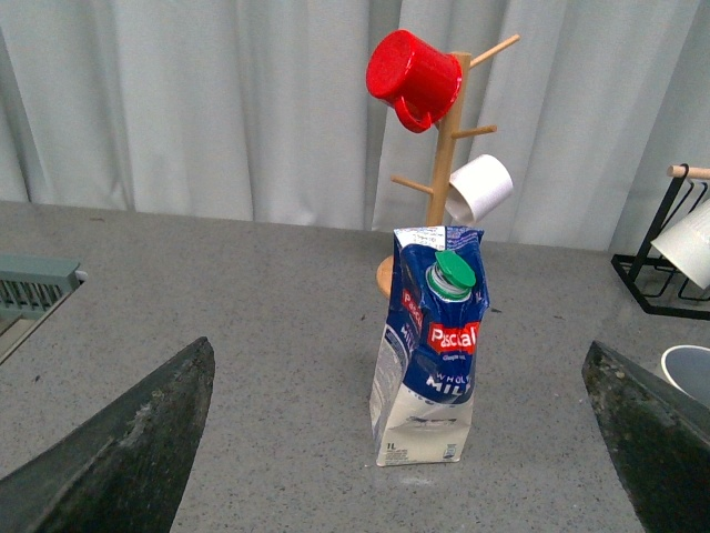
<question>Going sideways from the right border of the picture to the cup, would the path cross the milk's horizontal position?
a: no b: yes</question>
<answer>a: no</answer>
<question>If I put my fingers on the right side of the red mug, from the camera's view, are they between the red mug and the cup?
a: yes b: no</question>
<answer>a: yes</answer>
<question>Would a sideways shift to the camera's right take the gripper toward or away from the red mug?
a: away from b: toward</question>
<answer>b: toward</answer>
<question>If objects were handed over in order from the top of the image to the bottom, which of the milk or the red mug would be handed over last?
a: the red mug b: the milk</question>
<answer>b: the milk</answer>
